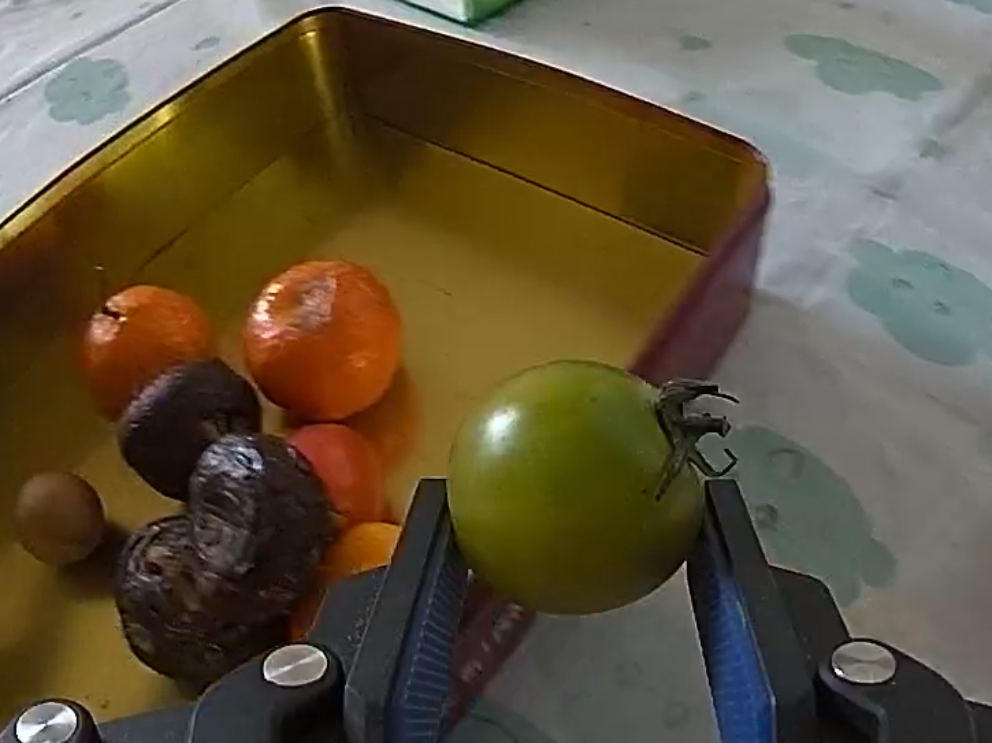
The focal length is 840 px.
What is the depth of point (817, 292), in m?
0.25
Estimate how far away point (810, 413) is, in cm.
21.9
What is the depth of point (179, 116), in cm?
24.6
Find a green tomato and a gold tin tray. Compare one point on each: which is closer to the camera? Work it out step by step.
Green tomato: at (561, 517), depth ≈ 9.9 cm
Gold tin tray: at (538, 215), depth ≈ 27.1 cm
Depths: 9.9 < 27.1
Closer: green tomato
